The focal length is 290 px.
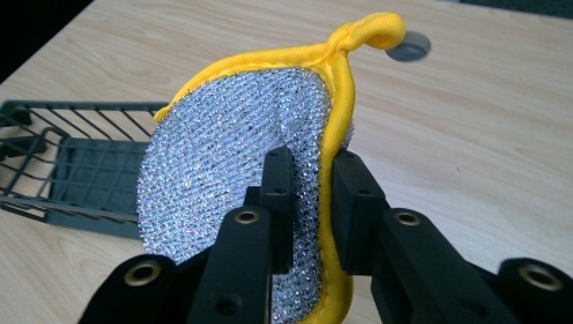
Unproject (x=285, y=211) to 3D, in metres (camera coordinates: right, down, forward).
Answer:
(0.000, 0.012, 0.076)

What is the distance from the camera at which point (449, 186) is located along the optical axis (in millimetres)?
252

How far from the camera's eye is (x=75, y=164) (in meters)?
0.31

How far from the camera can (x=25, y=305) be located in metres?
0.28

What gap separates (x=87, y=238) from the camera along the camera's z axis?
0.30 m

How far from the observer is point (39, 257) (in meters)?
0.30

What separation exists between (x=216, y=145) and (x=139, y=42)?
1.392ft

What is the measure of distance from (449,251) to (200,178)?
0.269 feet

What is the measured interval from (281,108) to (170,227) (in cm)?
6.2

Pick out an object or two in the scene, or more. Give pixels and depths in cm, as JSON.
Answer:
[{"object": "basket", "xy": [61, 168], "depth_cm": 30.7}]

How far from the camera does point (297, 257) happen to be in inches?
3.60

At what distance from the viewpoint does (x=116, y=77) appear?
415mm

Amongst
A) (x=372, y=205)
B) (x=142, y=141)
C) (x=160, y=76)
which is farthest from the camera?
(x=160, y=76)

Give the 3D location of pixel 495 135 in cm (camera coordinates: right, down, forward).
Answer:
(19.0, -2.5, 26.4)

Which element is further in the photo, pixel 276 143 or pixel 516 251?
pixel 516 251

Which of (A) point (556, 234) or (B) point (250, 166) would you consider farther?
(A) point (556, 234)

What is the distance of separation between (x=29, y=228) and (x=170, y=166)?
32.3 cm

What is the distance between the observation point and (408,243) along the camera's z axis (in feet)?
0.21
